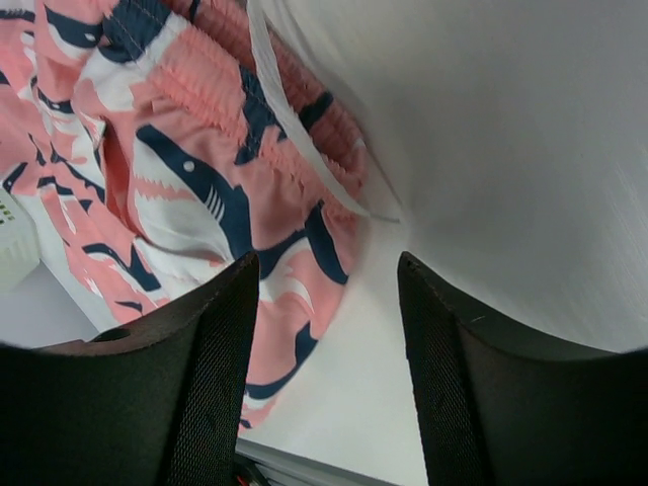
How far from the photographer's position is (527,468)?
2.27 inches

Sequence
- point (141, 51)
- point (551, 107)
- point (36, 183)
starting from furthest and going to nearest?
1. point (36, 183)
2. point (141, 51)
3. point (551, 107)

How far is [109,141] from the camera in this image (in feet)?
0.632

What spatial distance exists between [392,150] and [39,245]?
715mm

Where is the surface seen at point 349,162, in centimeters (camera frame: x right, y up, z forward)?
(0.9, 2.9, 14.0)

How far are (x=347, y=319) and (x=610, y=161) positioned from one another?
5.63 inches

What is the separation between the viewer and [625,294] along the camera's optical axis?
4.78 inches

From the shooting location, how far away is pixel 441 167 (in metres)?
0.139

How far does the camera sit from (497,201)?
13.3cm

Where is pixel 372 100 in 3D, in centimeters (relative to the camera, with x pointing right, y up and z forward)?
(1.7, 5.4, 14.3)

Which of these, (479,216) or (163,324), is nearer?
(163,324)

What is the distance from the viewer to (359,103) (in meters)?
0.146

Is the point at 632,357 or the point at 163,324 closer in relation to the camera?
the point at 632,357

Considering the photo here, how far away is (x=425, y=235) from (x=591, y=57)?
0.262ft

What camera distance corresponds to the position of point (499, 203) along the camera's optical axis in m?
0.132

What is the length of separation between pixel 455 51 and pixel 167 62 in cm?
10.5

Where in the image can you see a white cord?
(298,132)

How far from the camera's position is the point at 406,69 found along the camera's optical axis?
13.0 cm
